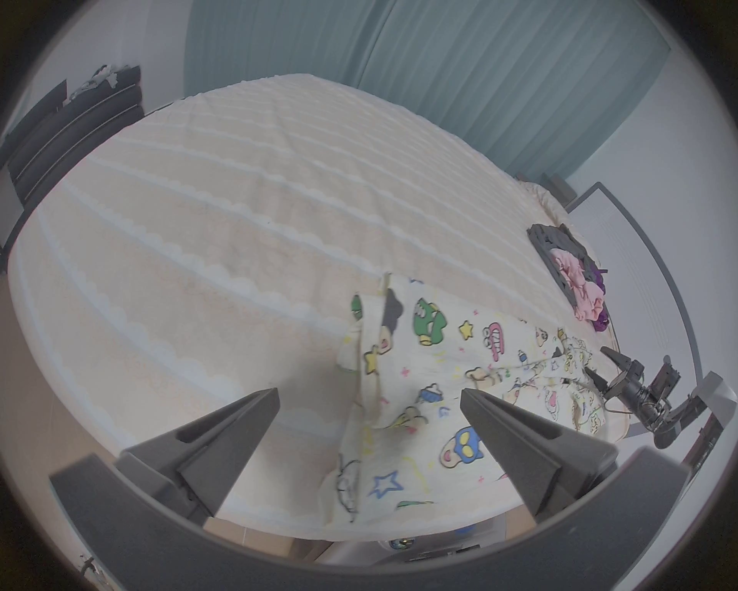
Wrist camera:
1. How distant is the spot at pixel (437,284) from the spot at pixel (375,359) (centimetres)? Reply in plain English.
The 3D distance between the spot at pixel (375,359) and the spot at pixel (437,284) comes to 13.0 centimeters.
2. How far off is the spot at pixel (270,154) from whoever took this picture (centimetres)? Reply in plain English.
The spot at pixel (270,154) is at a depth of 24.6 centimeters.
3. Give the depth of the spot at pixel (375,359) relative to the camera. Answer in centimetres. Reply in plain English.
Measured from the camera, the spot at pixel (375,359) is 15.3 centimeters away.
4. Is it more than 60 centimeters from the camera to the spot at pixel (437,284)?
no
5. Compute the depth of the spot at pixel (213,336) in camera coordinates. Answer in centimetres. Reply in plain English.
The z-distance from the camera to the spot at pixel (213,336) is 12.3 centimeters.
